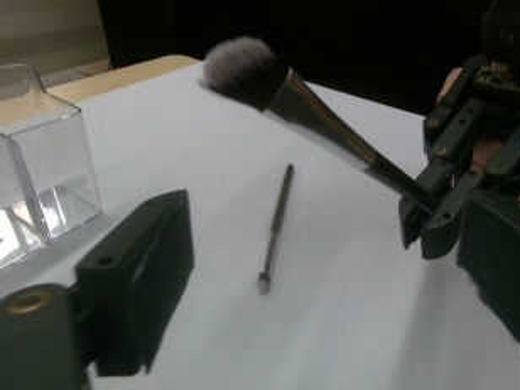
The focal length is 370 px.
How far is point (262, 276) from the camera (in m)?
0.244
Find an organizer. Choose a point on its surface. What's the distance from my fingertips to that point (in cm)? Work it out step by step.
Where the fingertips would meet: pixel (322, 211), depth ≈ 11.4 cm
Organizer: pixel (16, 193), depth ≈ 21.4 cm
Forward = object depth − fingertip depth = 21.4 − 11.4 = 10.0 cm
Right of the fingertips ≈ -17.2 cm
Down from the fingertips ≈ -0.4 cm
Straight-line distance = √(forward² + right² + down²) = √(10.0² + (-17.2)² + (-0.4)²) = 19.9 cm
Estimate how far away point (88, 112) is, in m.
0.406
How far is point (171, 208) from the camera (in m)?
0.082
